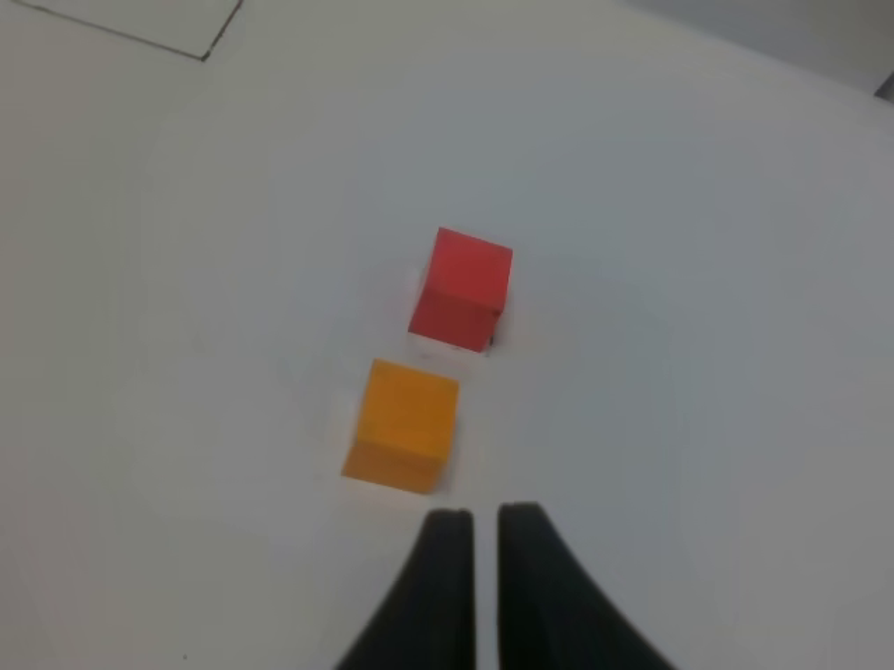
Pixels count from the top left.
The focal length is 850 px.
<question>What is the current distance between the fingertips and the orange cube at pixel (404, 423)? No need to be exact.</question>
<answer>About 23 cm</answer>
